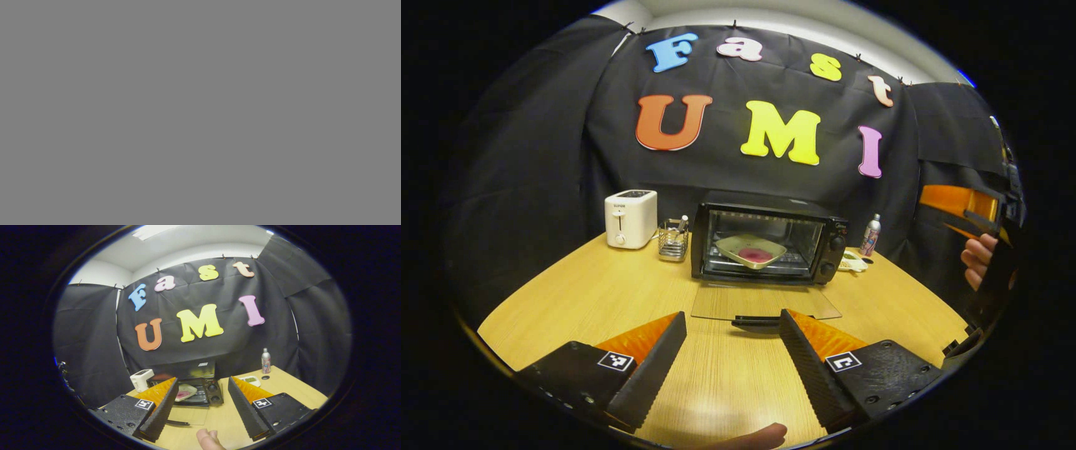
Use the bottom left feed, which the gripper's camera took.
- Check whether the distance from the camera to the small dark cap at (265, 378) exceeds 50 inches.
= No
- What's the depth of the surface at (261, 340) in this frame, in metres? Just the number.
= 0.733
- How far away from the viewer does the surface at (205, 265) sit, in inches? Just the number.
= 31.3
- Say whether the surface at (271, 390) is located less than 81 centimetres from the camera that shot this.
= Yes
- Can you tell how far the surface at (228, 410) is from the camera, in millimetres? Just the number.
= 322
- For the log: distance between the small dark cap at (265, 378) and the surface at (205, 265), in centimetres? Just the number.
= 126.7
